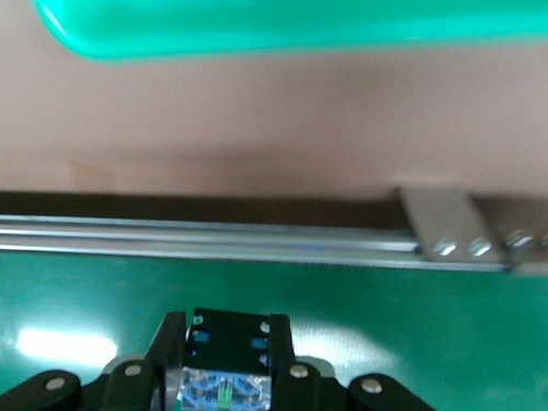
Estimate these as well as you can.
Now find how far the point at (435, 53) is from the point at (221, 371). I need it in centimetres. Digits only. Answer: 17.4
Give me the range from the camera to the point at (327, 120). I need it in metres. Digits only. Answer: 0.229
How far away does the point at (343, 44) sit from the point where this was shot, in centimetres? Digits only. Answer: 18.4
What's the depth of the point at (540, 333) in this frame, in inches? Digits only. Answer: 8.0
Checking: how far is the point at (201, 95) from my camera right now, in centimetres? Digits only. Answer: 22.8
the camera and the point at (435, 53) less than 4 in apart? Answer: Nope
